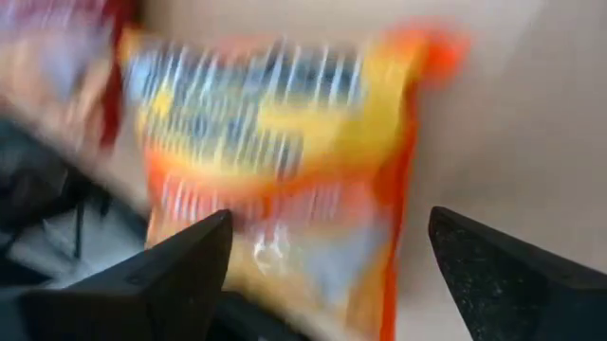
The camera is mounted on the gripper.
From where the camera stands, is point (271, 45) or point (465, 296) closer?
point (465, 296)
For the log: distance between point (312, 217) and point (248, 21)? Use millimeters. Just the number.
90
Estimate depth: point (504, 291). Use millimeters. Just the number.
73
